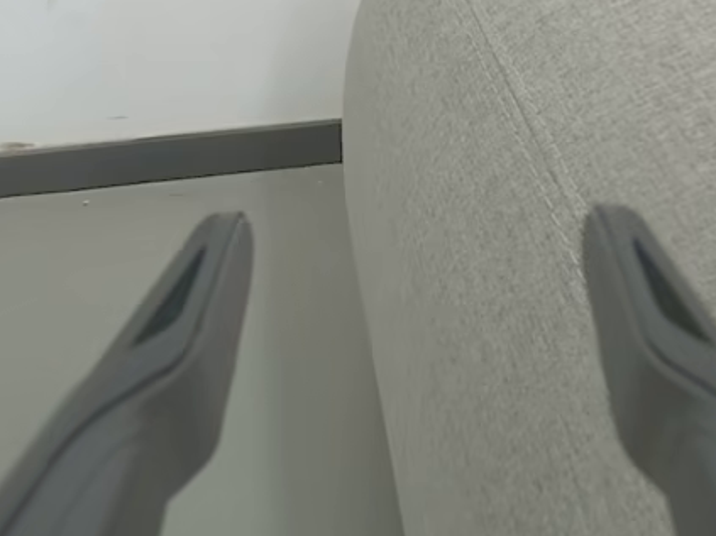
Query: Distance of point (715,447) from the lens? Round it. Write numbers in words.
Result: eight centimetres
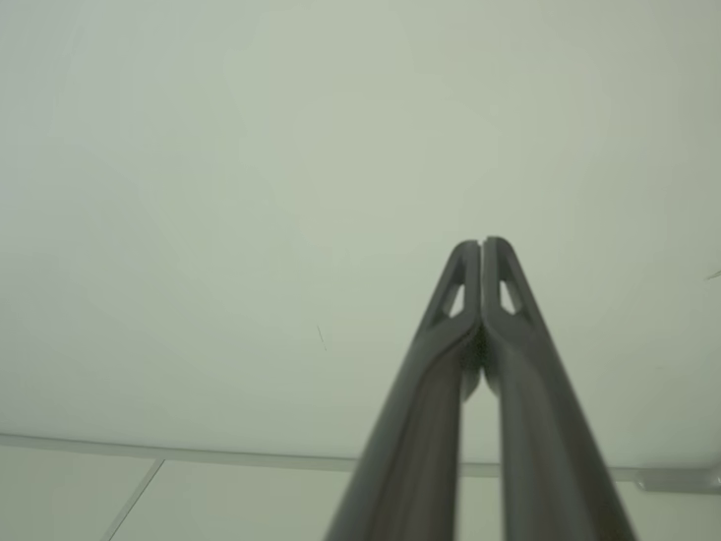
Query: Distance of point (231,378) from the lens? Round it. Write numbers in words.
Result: one hundred two centimetres
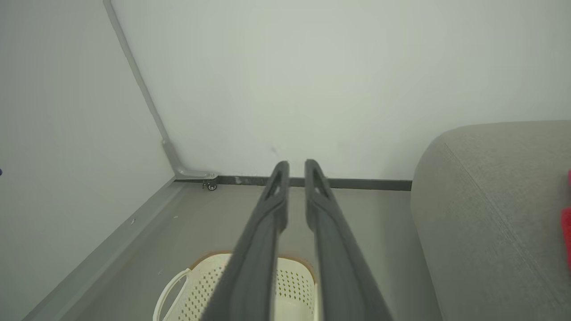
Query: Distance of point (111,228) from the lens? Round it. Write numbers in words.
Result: seventy-six centimetres
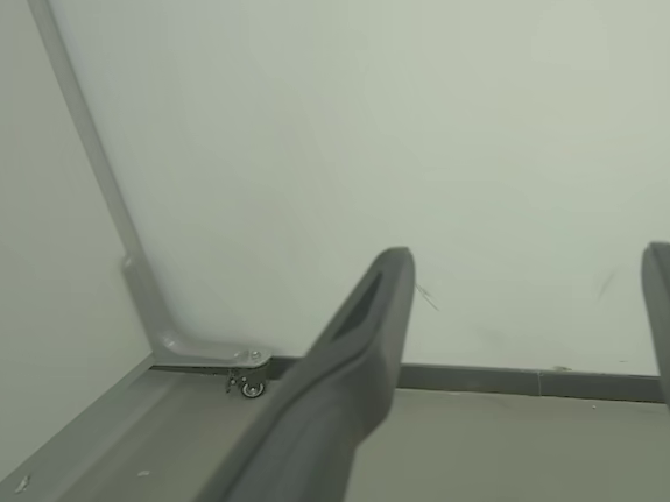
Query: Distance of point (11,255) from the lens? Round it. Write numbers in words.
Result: ninety-three centimetres
